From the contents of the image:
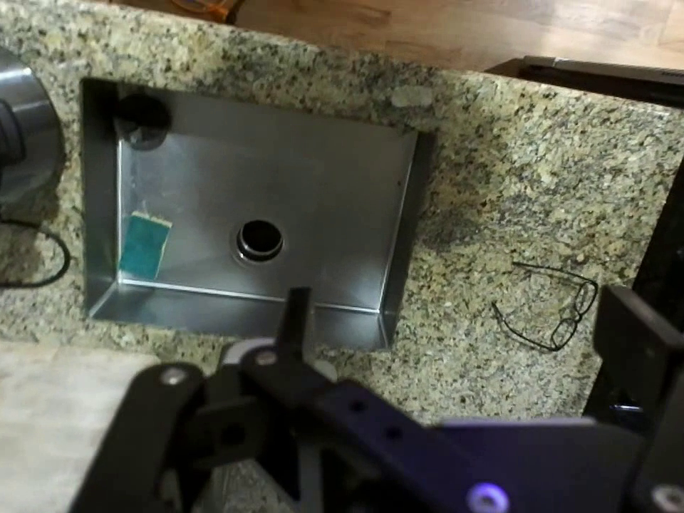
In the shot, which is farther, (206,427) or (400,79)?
(400,79)

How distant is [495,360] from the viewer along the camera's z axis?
0.970 m

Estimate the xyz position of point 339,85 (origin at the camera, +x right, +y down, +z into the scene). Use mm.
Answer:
(-3, -248, 759)

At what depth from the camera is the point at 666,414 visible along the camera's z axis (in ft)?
0.287

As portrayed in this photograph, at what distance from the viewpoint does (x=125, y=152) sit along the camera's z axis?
94.0 cm

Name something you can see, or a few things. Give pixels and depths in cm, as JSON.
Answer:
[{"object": "sink", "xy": [301, 179], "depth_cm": 97.3}]

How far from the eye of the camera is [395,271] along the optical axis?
0.989 meters

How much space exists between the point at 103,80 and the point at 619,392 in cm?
105.3

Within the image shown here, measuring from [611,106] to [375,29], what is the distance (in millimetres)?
922

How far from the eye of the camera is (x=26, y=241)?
2.768ft

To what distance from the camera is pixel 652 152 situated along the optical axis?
2.691ft

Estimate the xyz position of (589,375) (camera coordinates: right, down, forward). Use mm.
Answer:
(479, 230, 993)

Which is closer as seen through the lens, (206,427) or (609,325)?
(206,427)

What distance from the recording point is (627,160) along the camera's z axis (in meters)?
0.824

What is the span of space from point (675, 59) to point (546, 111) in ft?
3.848

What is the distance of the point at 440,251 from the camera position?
87.3 cm

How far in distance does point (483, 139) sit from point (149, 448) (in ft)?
2.572

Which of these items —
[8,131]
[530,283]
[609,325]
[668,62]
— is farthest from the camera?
[668,62]
